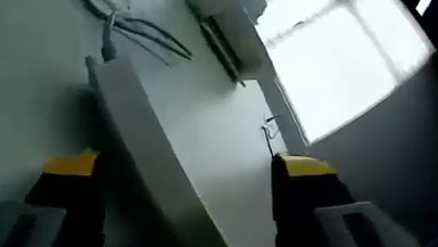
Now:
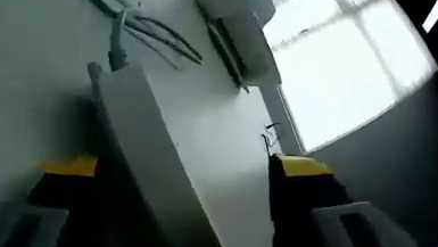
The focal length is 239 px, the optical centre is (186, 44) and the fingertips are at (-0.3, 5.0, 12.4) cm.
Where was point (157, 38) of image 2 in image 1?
[147, 36]
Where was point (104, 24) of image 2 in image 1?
[96, 26]
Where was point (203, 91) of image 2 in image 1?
[196, 87]
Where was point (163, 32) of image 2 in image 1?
[153, 31]
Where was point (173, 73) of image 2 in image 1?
[165, 69]
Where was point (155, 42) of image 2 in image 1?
[145, 41]
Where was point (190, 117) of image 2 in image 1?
[186, 114]
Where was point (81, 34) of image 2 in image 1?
[75, 35]
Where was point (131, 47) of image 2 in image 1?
[123, 46]
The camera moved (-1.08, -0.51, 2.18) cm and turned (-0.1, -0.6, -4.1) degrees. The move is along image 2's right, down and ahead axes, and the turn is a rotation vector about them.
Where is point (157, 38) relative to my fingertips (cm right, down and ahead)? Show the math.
In image 1: (147, 36)
Lens distortion: small
Corrected for the turn = (147, 36) rotated by (0.1, 0.6, 4.1) degrees = (150, 33)
Parallax in x = 150 − 157 = -7 px, too small to triangulate
Estimated depth ≈ 27.2 cm
Right of the camera = (x − centre x) × depth ÷ focal length = (157 − 186) × 27.2 ÷ 239 = -3.3 cm
Down from the camera = (y − centre y) × depth ÷ focal length = (38 − 44) × 27.2 ÷ 239 = -0.7 cm
From the fingertips = (right, down, depth) − fingertips = (-3.3, -0.7, 27.2) − (-0.3, 5.0, 12.4) = (-3.0, -5.7, 14.8) cm
Between the fingers? no
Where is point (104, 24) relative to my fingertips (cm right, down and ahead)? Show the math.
In image 1: (96, 26)
Lens distortion: small
Corrected for the turn = (96, 26) rotated by (0.1, 0.6, 4.1) degrees = (100, 19)
Parallax in y = 19 − 24 = -5 px, too small to triangulate
Estimated depth ≈ 19.9 cm
Right of the camera ≈ -7.2 cm
Down from the camera ≈ -1.8 cm
From the fingertips = (right, down, depth) − fingertips = (-7.2, -1.8, 19.9) − (-0.3, 5.0, 12.4) = (-6.9, -6.8, 7.5) cm
Between the fingers? no
